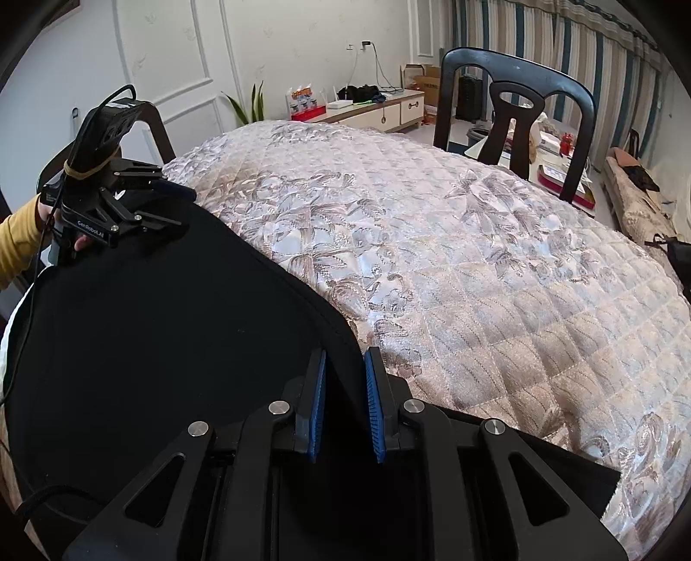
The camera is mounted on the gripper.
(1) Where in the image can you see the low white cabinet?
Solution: column 371, row 112
